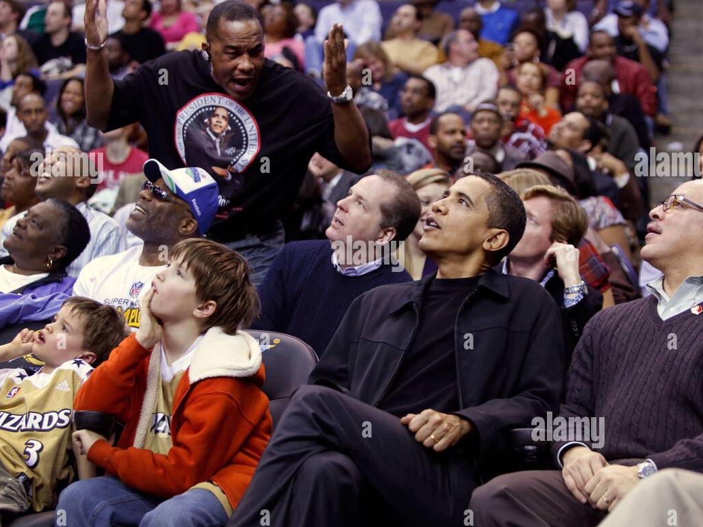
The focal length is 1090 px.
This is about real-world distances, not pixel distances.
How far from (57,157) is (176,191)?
1541 mm

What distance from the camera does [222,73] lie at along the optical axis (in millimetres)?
4152

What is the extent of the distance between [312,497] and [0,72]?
6849 millimetres

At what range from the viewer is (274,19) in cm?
826

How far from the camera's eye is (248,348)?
2983 mm

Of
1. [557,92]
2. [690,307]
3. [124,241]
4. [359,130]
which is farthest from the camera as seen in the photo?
[557,92]

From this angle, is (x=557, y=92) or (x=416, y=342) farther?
(x=557, y=92)

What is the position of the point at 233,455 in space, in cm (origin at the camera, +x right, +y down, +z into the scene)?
(-31, 51, 291)

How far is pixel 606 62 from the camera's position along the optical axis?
7.18 metres

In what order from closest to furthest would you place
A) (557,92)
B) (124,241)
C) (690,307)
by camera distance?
(690,307) → (124,241) → (557,92)

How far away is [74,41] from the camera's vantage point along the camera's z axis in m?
8.89

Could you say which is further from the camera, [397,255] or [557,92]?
[557,92]

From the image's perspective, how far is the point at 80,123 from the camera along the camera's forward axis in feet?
23.4

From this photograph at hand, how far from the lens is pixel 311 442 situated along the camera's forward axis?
2.59 m

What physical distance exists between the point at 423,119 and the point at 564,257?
11.1 feet

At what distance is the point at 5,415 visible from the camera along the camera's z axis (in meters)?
3.13

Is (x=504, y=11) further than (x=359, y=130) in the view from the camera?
Yes

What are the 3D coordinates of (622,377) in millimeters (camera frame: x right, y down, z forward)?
(722, 304, 2900)

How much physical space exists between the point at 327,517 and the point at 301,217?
3.04m

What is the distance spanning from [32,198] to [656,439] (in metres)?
3.53

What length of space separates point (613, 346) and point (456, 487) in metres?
0.62

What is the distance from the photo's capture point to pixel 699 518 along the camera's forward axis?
2.10m

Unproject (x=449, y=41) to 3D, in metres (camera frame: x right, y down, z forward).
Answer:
(0.69, -1.56, 7.73)
